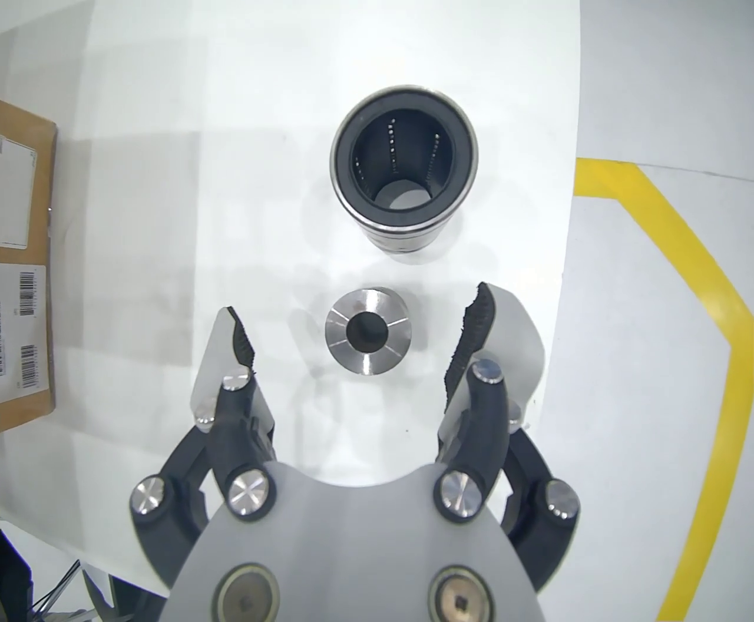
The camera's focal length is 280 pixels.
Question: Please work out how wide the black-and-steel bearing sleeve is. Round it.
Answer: About 0.05 m.

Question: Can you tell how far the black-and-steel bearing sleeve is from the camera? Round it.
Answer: About 0.16 m.

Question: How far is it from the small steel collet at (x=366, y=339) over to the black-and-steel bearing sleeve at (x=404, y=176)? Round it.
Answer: About 0.09 m.

